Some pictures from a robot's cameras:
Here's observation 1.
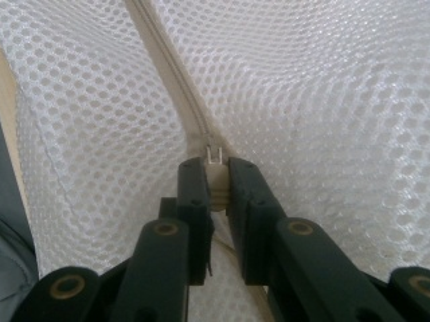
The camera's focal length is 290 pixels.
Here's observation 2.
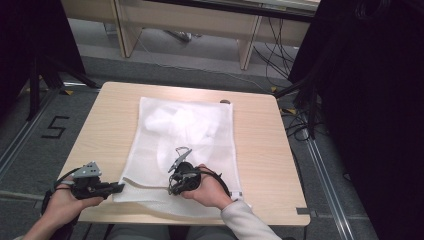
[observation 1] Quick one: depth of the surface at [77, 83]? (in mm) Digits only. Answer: 91
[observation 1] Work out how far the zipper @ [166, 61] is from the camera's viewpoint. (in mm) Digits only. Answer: 110
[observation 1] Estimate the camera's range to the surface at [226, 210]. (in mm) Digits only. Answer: 99
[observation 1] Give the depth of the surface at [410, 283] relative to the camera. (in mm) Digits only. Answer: 58
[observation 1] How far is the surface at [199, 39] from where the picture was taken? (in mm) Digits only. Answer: 117
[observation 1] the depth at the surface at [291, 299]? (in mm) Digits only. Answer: 64
